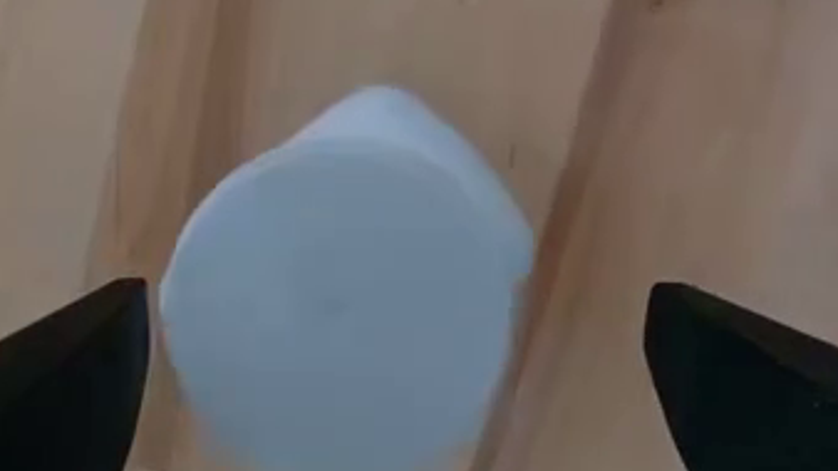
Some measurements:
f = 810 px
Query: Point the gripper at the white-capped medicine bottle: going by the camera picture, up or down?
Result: Up.
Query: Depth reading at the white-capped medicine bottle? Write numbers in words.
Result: Nine centimetres.
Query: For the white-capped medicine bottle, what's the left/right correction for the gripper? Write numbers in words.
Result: One centimetre left.
